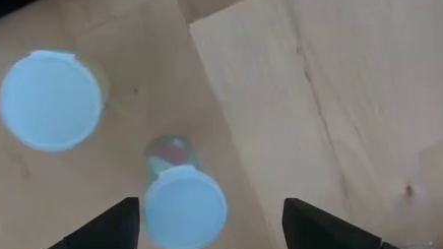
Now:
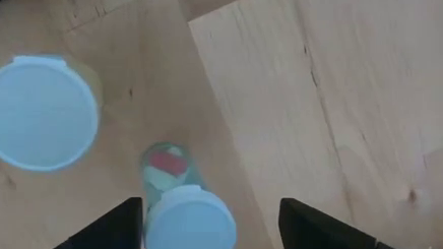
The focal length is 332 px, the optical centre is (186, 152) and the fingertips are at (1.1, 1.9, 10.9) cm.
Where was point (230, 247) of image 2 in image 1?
[222, 222]
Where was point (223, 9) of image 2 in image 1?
[221, 12]
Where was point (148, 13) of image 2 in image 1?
[152, 17]
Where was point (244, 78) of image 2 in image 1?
[241, 76]
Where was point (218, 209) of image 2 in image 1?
[211, 187]
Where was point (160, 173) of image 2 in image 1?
[162, 162]
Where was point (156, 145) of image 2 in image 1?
[160, 138]
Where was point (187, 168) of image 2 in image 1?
[188, 158]
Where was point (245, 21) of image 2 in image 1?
[241, 23]
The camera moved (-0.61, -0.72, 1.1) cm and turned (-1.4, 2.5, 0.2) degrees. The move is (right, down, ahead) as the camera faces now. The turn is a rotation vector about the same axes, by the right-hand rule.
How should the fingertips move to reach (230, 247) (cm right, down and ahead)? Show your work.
Same point in image 1: (222, 222)
Lens distortion: small
Corrected for the turn = (222, 222) rotated by (1.4, -2.5, -0.2) degrees = (207, 213)
Disparity in y = 213 - 247 = -34 px
Pixels from centre = 213 - 152 = 61 px
Depth = (focal length * move down - pixels from centre * move ahead) / disparity = (332 * (-0.72) - 61 * 1.1) / (-34) = (-239.04 - 67.1) / (-34) = -306.14 / (-34) = 9.0 cm
Right of the camera = (x - centre x) * depth / focal length = (230 - 186) * 9.0 / 332 = 1.2 cm
Down from the camera = (y - centre y) * depth / focal length = (247 - 152) * 9.0 / 332 = 2.6 cm
Offset = (right, down, depth) - fingertips = (1.2, 2.6, 9.0) - (1.1, 1.9, 10.9) = (0.1, 0.7, -1.9) cm
Would the fingertips close on that exact spot? yes
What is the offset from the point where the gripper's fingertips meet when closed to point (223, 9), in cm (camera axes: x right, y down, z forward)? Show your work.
Same point in image 1: (221, 12)
Lens distortion: small
Corrected for the turn = (221, 12) rotated by (1.4, -2.5, -0.2) degrees = (206, 3)
Disparity in x = 206 - 223 = -17 px
Pixels from centre = 206 - 186 = 20 px
Depth = (focal length * move right - pixels from centre * move ahead) / disparity = (332 * (-0.61) - 20 * 1.1) / (-17) = (-202.52 - 22) / (-17) = -224.52 / (-17) = 13.2 cm
Right of the camera = (x - centre x) * depth / focal length = (223 - 186) * 13.2 / 332 = 1.5 cm
Down from the camera = (y - centre y) * depth / focal length = (9 - 152) * 13.2 / 332 = -5.7 cm
Offset = (right, down, depth) - fingertips = (1.5, -5.7, 13.2) - (1.1, 1.9, 10.9) = (0.4, -7.6, 2.3) cm
Would the fingertips close on that exact spot? no
